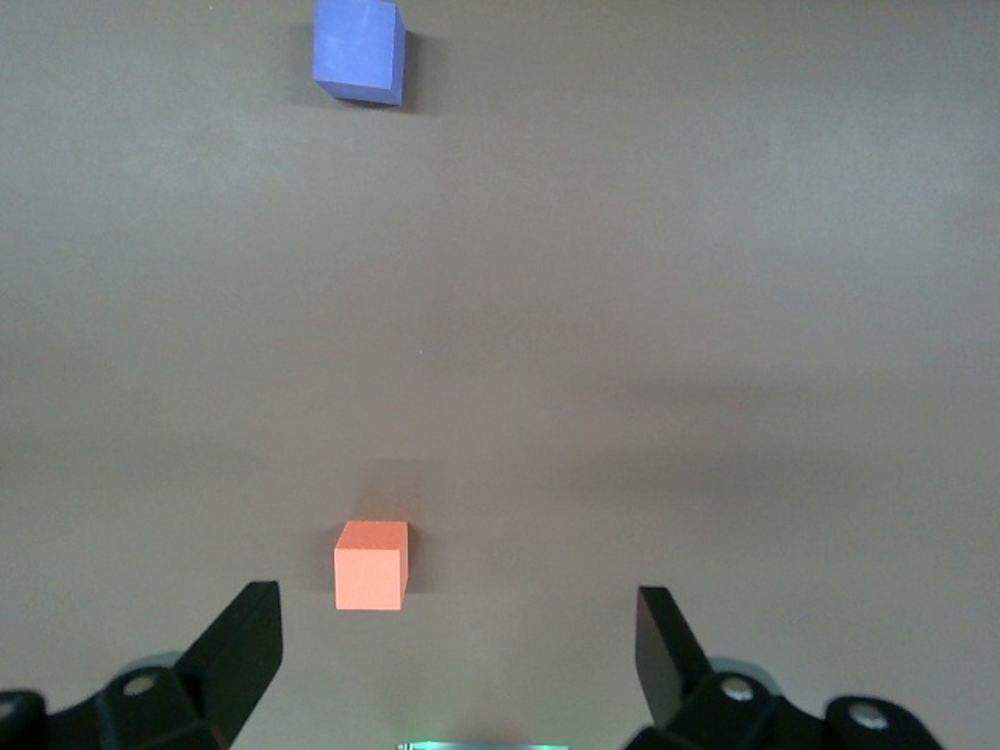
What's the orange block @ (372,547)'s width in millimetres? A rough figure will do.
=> 66 mm
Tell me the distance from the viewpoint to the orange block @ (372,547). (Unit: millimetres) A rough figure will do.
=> 562 mm
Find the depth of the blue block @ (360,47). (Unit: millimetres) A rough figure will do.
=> 451 mm
